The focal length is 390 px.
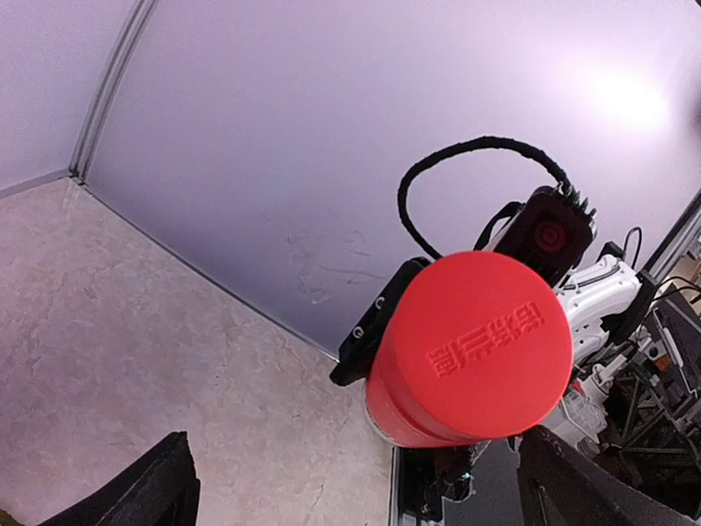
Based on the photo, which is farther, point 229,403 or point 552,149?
point 552,149

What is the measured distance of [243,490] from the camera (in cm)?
34.3

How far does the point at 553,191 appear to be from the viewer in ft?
0.51

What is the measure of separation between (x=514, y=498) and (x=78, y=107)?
103.2 cm

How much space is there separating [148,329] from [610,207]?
2.420ft

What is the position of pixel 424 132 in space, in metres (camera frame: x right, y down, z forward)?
(0.110, -0.199, 0.559)

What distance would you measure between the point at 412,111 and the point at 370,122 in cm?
6.6

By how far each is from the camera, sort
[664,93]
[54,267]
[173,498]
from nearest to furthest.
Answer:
[173,498] < [54,267] < [664,93]

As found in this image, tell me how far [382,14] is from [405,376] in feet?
1.88

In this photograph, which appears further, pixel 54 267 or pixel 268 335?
pixel 268 335

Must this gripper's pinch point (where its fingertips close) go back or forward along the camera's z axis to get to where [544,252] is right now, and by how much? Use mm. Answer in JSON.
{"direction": "forward", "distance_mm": 70}

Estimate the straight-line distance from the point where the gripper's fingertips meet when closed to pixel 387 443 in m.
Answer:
0.48

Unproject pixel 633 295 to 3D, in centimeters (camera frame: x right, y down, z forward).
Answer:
(32.2, 3.6, 36.1)

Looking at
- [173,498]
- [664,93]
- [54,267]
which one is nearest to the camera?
[173,498]

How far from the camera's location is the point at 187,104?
1.887 feet

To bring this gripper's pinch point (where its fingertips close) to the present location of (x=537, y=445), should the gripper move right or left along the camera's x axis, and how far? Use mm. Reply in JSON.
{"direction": "right", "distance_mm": 47}

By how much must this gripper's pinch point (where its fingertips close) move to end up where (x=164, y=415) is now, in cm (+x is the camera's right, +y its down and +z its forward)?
(-20.1, 11.2, 26.6)

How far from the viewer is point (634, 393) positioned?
3.01 meters

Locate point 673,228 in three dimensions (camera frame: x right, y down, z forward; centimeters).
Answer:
(61.0, -6.6, 55.6)

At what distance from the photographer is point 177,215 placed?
25.60 inches

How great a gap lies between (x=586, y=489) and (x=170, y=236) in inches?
28.59

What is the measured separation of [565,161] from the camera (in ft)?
1.79

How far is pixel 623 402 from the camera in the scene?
3.14 m

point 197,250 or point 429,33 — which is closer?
point 429,33

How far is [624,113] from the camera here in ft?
1.64

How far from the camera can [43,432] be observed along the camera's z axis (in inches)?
9.94

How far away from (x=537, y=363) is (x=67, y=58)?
2.257ft
